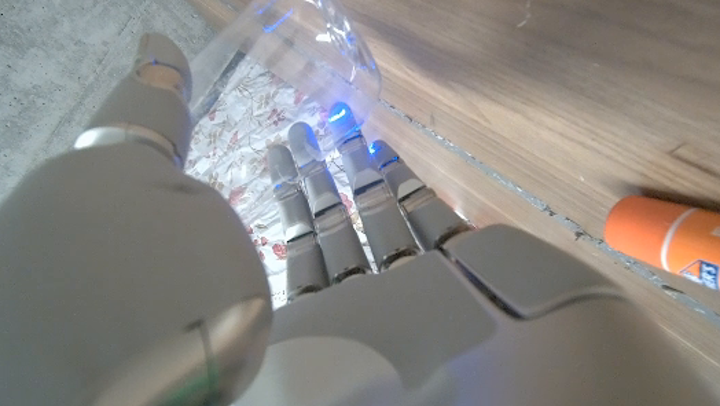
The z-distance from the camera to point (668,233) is 135 mm.
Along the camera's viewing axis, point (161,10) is 707 mm out.
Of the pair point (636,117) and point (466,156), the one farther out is point (466,156).
